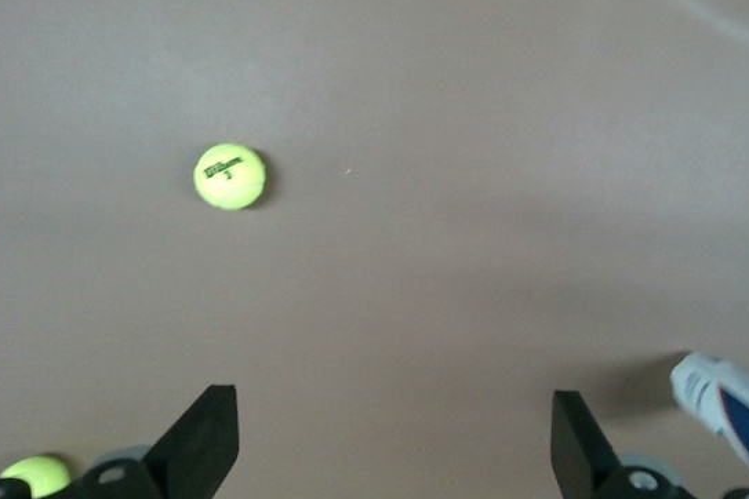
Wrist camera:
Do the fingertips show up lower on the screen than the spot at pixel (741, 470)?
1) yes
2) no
2
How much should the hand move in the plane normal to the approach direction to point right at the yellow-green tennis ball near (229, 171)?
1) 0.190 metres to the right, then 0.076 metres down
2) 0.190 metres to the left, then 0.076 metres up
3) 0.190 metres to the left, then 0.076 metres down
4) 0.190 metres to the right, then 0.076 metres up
2
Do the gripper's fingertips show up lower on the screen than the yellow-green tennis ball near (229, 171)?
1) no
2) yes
2
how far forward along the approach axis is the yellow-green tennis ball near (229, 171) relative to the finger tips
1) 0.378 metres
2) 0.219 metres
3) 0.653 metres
1
